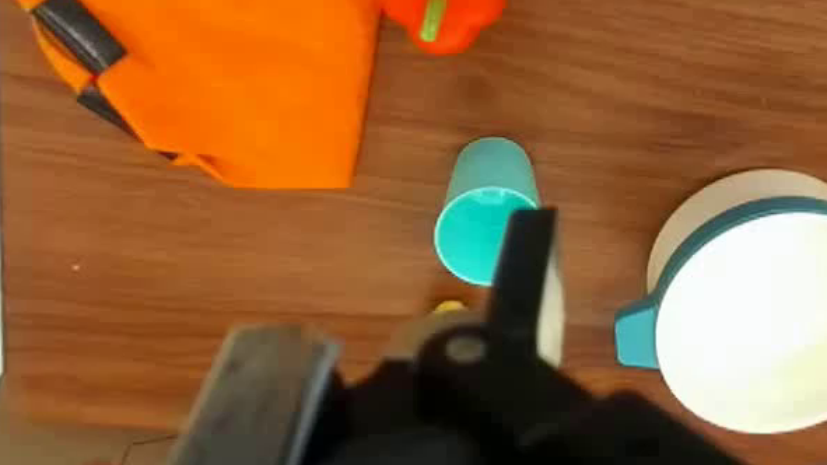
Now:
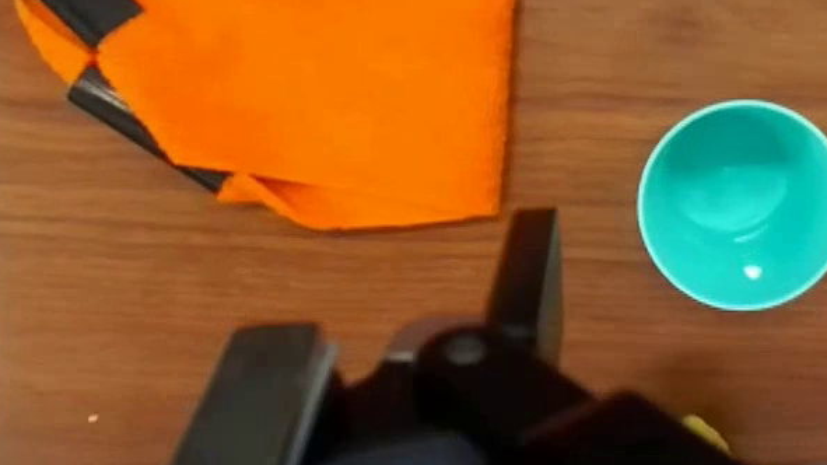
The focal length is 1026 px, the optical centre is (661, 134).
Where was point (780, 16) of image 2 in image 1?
[535, 90]
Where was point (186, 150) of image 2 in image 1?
[156, 140]
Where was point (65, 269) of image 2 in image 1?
[55, 180]
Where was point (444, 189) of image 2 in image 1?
[319, 170]
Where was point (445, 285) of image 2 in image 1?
[310, 214]
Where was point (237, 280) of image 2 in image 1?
[173, 198]
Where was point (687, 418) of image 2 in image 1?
[451, 301]
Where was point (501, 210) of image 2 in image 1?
[350, 176]
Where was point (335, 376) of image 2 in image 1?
on the gripper
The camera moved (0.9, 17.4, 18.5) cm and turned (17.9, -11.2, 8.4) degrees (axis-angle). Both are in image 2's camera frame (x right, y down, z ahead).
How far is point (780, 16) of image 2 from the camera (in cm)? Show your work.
Same point in image 1: (535, 90)
Lens distortion: small
With the camera's turn undone = (535, 90) rotated by (-17.9, 11.2, -8.4) degrees = (755, 421)
Shift in y = 421 - 16 = 405 px
Pixels from centre = 421 - 134 = 287 px
Depth = (focal length * move down - pixels from centre * move ahead) / shift = (1026 * 17.4 - 287 * 18.5) / 405 = (17852.4 - 5309.5) / 405 = 12542.9 / 405 = 31.0 cm
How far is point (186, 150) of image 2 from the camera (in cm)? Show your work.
Same point in image 1: (156, 140)
Lens distortion: small
With the camera's turn undone = (156, 140) rotated by (-17.9, 11.2, -8.4) degrees = (394, 519)
Shift in y = 519 - 150 = 369 px
Pixels from centre = 519 - 134 = 385 px
Depth = (focal length * move down - pixels from centre * move ahead) / shift = (1026 * 17.4 - 385 * 18.5) / 369 = (17852.4 - 7122.5) / 369 = 10729.9 / 369 = 29.1 cm
